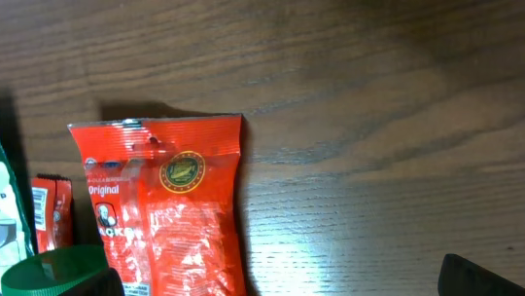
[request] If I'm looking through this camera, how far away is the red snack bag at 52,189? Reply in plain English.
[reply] Looks like 24.1 cm.
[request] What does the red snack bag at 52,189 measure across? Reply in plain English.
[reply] roughly 2.8 cm
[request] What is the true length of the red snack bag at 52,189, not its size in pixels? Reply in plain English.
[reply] That's around 5.7 cm.
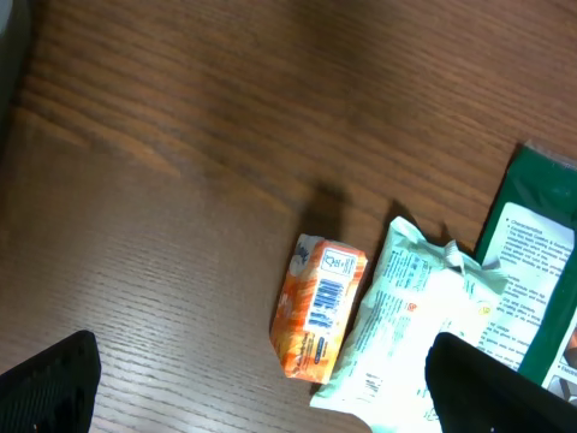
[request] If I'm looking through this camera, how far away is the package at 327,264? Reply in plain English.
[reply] Looks like 20.3 cm.
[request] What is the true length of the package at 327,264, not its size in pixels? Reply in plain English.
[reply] That's around 7.4 cm.
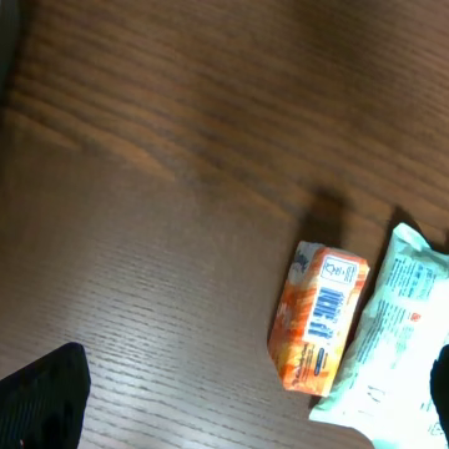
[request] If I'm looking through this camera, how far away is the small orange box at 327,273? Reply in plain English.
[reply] Looks like 20.3 cm.
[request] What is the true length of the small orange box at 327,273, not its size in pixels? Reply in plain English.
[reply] That's around 7.4 cm.
